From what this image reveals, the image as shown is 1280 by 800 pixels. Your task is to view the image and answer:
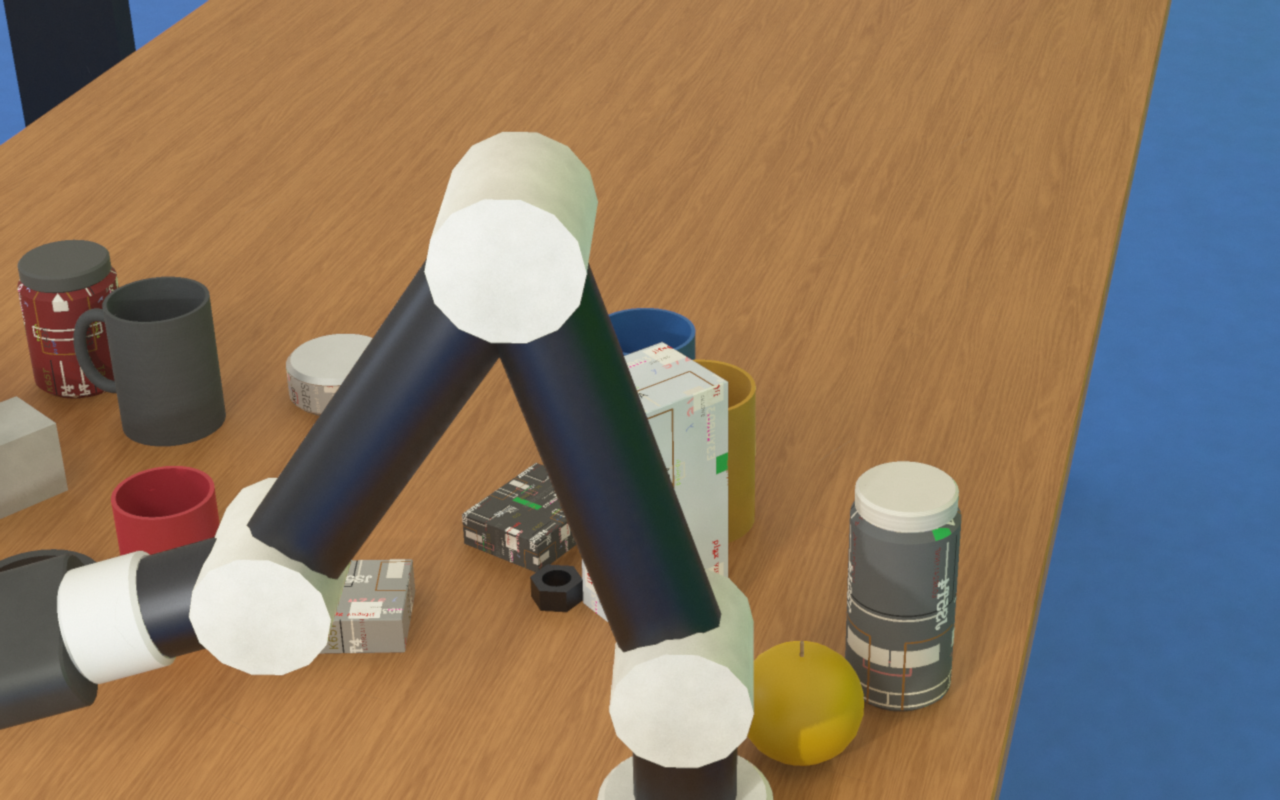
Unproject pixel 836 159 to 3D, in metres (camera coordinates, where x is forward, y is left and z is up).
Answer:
(2.104, -0.199, 0.243)

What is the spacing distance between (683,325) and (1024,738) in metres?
1.23

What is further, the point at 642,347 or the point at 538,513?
the point at 642,347

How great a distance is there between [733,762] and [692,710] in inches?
2.89

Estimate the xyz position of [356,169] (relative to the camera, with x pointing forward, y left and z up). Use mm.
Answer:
(2107, 287, 233)

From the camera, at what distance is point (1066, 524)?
3.05m

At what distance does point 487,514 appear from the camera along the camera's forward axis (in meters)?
1.49

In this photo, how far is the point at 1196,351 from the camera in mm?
3505

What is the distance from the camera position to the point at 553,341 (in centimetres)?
102.9

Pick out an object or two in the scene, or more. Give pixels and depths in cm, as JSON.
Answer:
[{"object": "mug", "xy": [159, 360], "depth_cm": 159.4}, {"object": "jar", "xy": [57, 310], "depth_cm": 165.6}]

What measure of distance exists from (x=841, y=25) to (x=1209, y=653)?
98.8 centimetres

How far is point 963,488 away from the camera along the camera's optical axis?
5.096 feet

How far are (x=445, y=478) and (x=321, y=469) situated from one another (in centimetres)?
48.8

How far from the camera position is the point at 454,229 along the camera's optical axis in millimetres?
987

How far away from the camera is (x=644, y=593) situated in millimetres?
1100

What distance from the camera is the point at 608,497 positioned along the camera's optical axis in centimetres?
107.2

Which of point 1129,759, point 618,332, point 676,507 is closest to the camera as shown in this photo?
point 676,507

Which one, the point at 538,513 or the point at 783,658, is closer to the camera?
the point at 783,658
